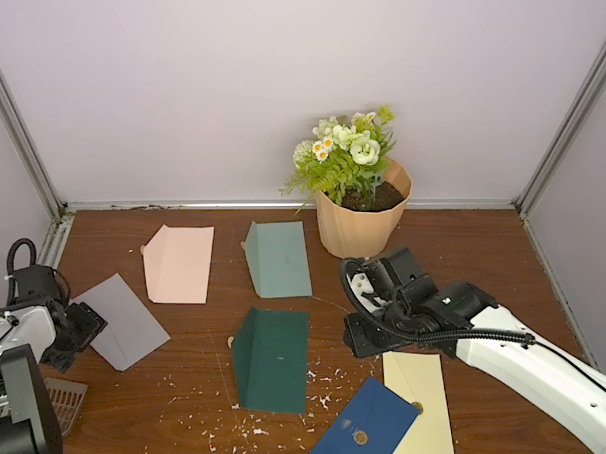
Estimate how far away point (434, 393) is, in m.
0.919
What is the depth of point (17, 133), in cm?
106.7
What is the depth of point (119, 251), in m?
1.157
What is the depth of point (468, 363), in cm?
55.4
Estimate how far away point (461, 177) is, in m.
1.180
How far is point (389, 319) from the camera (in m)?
0.669
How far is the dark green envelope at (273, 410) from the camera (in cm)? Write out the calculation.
Edge pixels: (239, 406), (307, 414)
Real size ≈ 12.7 cm
Size in pixels = √((307 − 239)² + (414 − 406)²) = 68 px
Focal length ≈ 490 px
Distance from the camera = focal length × real size ÷ size in pixels = 490 × 12.7 ÷ 68 = 91.5 cm
